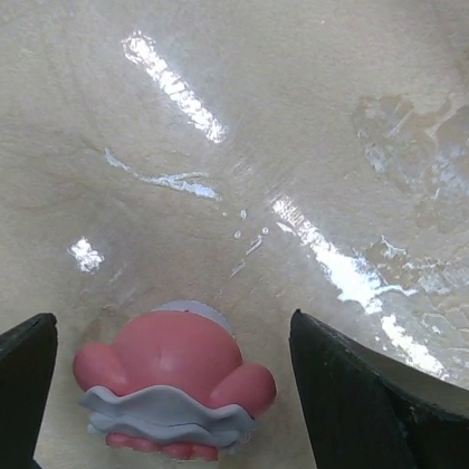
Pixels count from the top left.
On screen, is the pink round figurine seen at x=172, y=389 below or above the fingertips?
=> below
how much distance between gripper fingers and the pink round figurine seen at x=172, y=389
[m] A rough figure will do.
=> 0.04
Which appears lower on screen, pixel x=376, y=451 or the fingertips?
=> pixel x=376, y=451
